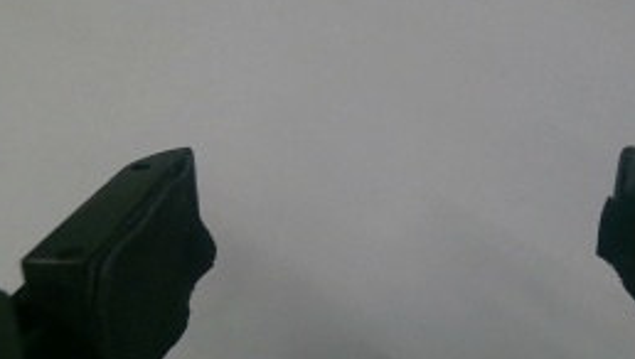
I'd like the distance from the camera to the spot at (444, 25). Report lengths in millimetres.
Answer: 215
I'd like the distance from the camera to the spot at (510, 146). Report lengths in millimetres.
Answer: 176
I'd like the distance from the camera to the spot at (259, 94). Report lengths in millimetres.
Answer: 178
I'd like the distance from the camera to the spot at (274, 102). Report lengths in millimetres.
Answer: 176
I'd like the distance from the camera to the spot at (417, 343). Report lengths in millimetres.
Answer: 132
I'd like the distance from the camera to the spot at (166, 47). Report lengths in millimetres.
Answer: 186
